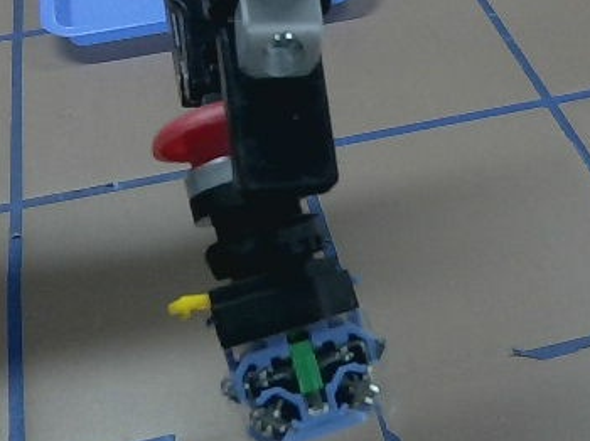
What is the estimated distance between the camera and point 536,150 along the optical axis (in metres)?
0.669

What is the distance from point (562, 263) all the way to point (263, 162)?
1.450ft

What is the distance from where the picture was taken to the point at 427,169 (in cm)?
66.2

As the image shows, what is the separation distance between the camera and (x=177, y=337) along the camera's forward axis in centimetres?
57.1

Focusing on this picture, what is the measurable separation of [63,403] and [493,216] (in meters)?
0.351

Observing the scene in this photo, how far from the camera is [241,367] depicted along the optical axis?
0.968ft

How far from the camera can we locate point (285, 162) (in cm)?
20.8

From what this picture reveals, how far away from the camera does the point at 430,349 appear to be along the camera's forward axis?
0.551m

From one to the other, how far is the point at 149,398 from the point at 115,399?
23mm

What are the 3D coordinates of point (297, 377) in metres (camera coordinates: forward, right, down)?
(0.292, 0.001, 0.059)

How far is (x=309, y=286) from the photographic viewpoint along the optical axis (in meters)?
0.290

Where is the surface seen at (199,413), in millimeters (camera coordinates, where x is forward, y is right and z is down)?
(531, -64, 129)

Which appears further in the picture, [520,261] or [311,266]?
[520,261]

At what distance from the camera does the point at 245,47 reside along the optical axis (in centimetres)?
19.6

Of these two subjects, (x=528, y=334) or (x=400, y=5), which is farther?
(x=400, y=5)

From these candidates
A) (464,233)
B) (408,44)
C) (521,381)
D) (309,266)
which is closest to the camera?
(309,266)

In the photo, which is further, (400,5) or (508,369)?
(400,5)

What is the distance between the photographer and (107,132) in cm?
71.6

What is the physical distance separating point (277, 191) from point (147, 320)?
39.5 cm

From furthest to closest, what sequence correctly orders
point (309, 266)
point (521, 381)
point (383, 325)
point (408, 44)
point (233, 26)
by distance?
point (408, 44) > point (383, 325) > point (521, 381) > point (309, 266) > point (233, 26)

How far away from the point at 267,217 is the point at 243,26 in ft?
0.340

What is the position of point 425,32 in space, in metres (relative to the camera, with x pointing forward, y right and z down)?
(0.784, 0.132, -0.190)

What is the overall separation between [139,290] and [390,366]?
198mm
